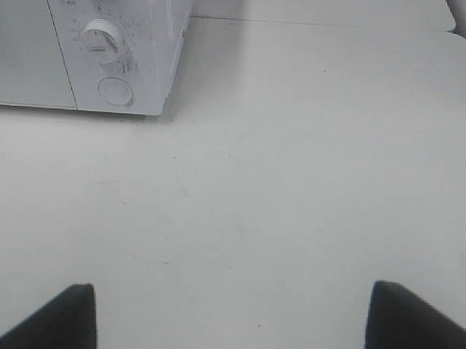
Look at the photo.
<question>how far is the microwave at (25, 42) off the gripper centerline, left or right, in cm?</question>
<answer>left 19.2 cm</answer>
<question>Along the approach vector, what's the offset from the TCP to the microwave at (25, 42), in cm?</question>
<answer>38.8 cm</answer>
